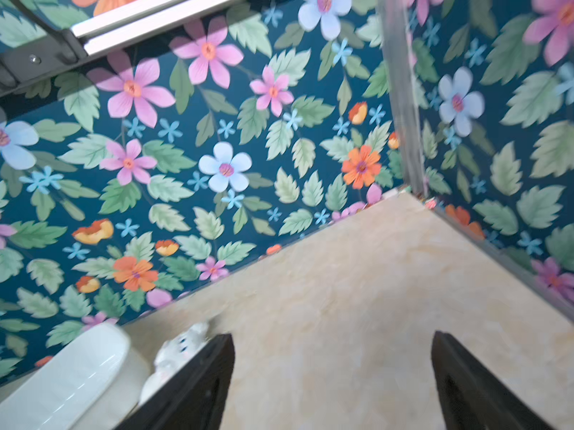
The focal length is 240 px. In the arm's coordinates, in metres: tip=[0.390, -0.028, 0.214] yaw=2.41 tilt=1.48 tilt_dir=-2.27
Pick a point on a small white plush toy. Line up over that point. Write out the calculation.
Small white plush toy: pixel (179, 350)
Spot straight below the gripper: below the image
Offset right in the image: about -0.274 m
Offset up in the image: about 0.136 m
Image right, in the arm's axes = (cos(yaw), sin(yaw)) = (cos(2.41), sin(2.41)) = (-0.744, 0.668)
Image up, in the arm's axes = (-sin(yaw), cos(yaw)) = (-0.668, -0.744)
Move = offset right * image right + offset up * image up = -0.274 * (-0.744, 0.668) + 0.136 * (-0.668, -0.744) = (0.113, -0.284) m
Goal = tip + move = (0.390, -0.028) + (0.113, -0.284) = (0.503, -0.312) m
Distance to move = sqrt(0.113^2 + (-0.284)^2) = 0.306 m
Already lined up (within 0.02 m)? 0.306 >= 0.02, so no
